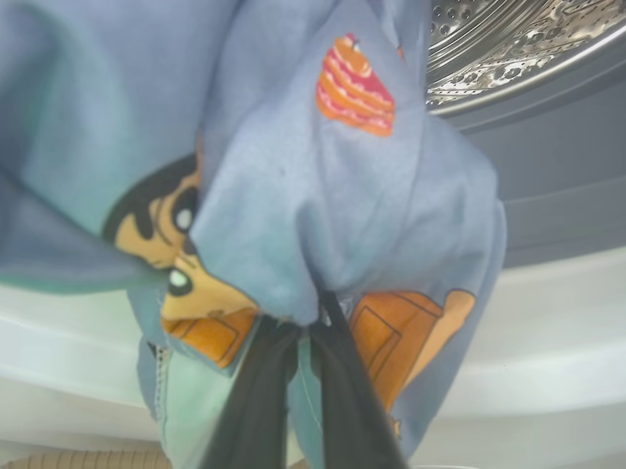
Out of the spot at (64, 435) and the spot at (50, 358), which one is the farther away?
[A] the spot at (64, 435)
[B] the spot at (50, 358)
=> A
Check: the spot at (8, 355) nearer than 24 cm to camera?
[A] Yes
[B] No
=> A
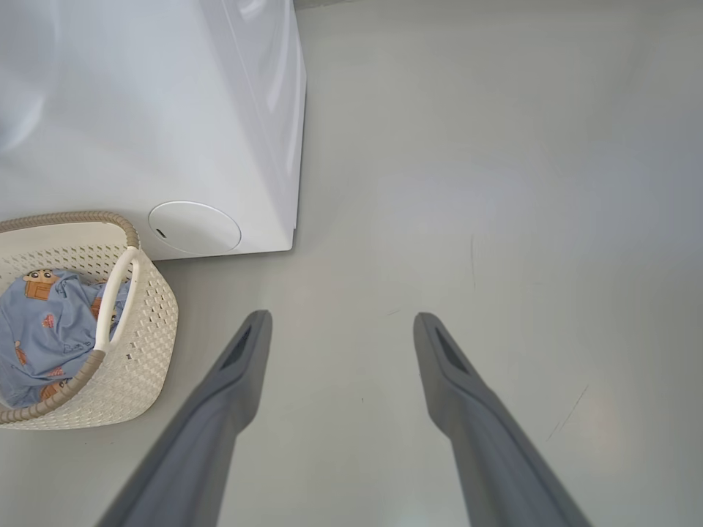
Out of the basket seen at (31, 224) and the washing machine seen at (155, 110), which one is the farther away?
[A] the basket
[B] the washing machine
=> A
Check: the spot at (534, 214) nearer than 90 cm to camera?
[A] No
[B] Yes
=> B
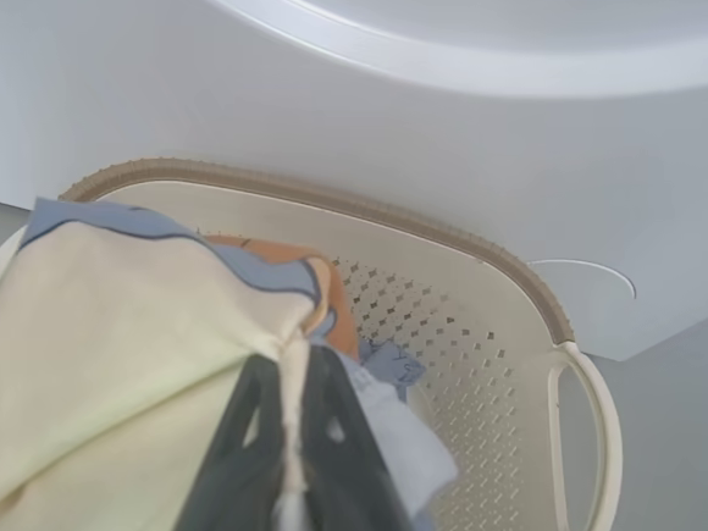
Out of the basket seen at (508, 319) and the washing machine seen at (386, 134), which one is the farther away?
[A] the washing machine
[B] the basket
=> B
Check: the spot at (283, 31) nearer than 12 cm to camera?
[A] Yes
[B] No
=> B
